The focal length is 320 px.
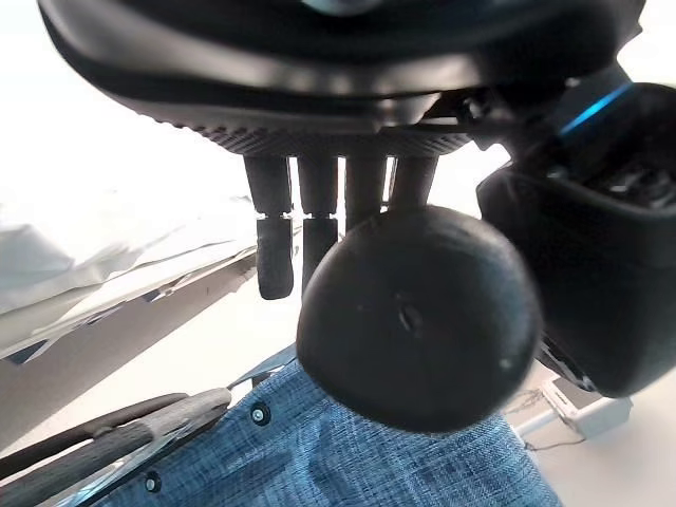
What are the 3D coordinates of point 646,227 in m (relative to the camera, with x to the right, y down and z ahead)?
(0.045, -0.006, 0.049)

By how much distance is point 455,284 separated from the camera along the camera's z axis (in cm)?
6.0

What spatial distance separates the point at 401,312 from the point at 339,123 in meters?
0.039

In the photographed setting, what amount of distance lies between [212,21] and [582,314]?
3.09 inches

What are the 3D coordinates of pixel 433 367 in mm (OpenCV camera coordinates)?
(15, 19, 59)

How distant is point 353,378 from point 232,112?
0.056 meters

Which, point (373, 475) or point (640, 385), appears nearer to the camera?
point (640, 385)

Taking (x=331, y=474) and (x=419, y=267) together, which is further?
(x=331, y=474)

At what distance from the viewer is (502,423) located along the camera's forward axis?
15.3 cm

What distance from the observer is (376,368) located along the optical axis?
6.2cm

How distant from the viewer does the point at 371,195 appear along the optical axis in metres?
0.103

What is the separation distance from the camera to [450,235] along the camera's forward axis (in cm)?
6.3

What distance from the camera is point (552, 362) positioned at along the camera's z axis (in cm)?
7.6

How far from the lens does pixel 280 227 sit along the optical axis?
120 mm

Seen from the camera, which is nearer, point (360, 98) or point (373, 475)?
point (360, 98)

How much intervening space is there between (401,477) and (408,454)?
1.1 cm

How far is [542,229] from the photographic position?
0.061 m

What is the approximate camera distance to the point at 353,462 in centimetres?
16.1

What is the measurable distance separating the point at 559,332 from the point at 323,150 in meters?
0.070

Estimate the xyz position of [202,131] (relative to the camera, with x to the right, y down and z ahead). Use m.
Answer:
(-0.033, -0.029, 0.070)
